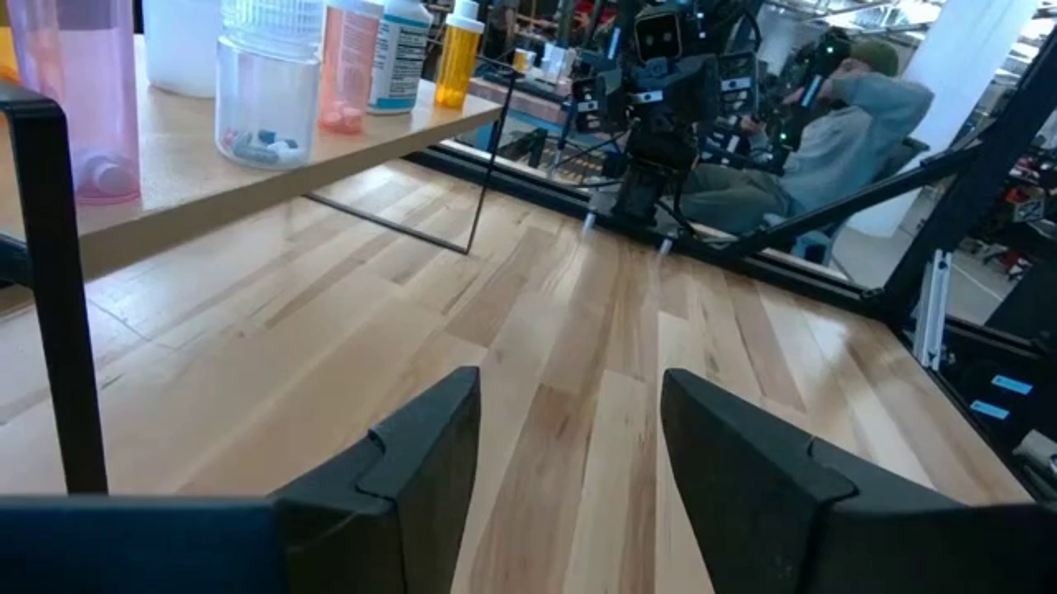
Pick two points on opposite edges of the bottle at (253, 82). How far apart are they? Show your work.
Real size ≈ 3.3 cm
Edges: (218, 80), (317, 86)
Apparent size = √((317 − 218)² + (86 − 80)²) = 99 px
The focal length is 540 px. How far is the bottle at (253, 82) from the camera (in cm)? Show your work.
Distance from the camera = focal length × real size ÷ apparent size = 540 × 3.3 ÷ 99 = 18.0 cm
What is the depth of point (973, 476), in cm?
44.1
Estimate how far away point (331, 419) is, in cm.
30.3
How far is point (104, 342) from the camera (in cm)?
30.4
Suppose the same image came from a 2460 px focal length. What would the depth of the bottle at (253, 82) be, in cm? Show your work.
Distance from the camera = focal length × real size ÷ apparent size = 2460 × 3.3 ÷ 99 = 82.0 cm
